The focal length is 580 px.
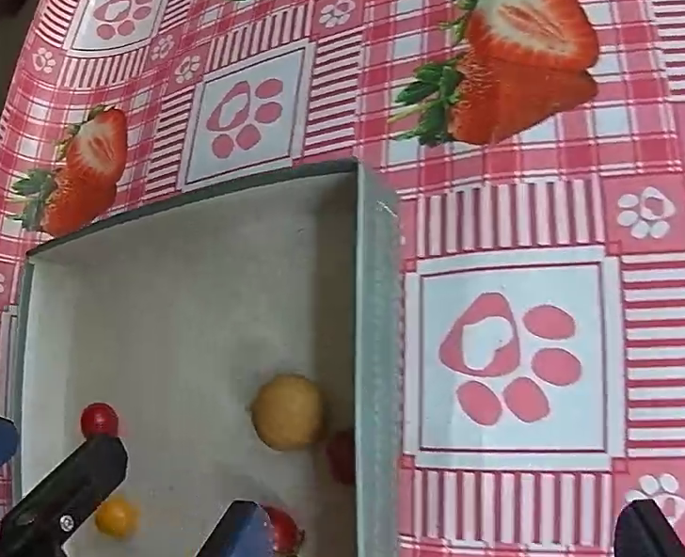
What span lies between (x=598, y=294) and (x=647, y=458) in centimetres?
5.6

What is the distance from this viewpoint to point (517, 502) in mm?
172

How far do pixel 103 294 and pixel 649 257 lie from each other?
0.860 feet

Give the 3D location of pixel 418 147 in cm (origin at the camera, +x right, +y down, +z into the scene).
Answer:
(2.9, -5.2, 22.4)

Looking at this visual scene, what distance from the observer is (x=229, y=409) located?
23.5 cm

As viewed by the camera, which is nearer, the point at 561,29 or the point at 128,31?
the point at 561,29

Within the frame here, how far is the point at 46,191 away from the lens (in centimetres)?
33.2

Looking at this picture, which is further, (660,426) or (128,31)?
(128,31)

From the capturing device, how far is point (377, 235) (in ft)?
0.637

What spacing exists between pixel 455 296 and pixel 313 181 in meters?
0.066

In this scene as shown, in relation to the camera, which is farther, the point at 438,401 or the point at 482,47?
the point at 482,47

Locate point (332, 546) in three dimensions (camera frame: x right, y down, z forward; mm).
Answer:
(-6, 97, 197)

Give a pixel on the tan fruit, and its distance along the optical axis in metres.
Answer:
(287, 410), 0.194 metres

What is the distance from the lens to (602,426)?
0.540 feet

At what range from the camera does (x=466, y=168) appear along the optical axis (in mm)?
210

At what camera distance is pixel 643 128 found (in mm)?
180

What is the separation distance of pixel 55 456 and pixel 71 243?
117 mm

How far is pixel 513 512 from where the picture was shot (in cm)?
17.1
